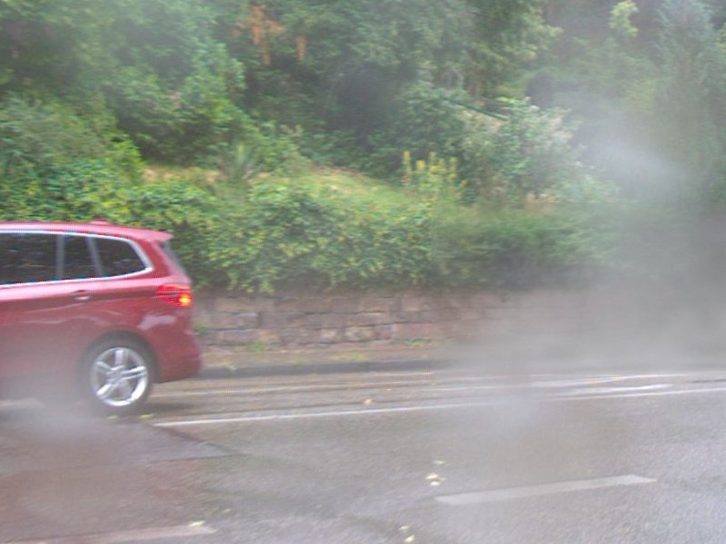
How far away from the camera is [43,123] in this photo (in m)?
20.1

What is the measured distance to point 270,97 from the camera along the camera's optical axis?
87.7 ft

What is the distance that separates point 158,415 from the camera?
12.2 meters

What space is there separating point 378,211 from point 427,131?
4784mm

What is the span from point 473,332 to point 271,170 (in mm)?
4844

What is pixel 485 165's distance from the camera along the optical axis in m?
25.7

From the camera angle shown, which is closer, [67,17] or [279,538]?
[279,538]

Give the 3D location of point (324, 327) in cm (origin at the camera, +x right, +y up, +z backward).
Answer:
(-58, -80, -2224)

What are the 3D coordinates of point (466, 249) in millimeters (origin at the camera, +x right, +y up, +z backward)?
(1637, 345, -23232)

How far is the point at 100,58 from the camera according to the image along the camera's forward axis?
24.1 m

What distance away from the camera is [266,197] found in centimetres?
2160

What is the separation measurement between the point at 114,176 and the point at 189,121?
15.8ft

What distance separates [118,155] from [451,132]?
7.63 meters

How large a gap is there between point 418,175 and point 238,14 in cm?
433

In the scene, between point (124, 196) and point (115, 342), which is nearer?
point (115, 342)

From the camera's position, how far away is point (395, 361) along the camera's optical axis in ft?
66.8

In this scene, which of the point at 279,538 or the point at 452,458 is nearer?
the point at 279,538

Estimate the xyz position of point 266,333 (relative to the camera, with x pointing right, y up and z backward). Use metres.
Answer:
(-1.41, -0.86, -21.78)

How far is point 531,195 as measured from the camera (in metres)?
24.9

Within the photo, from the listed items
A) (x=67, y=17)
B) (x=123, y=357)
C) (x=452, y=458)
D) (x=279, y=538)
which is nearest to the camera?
(x=279, y=538)

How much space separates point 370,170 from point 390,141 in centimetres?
69

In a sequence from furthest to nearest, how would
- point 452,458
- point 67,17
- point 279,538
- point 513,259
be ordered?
point 513,259 → point 67,17 → point 452,458 → point 279,538

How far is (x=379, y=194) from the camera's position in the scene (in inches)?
1023
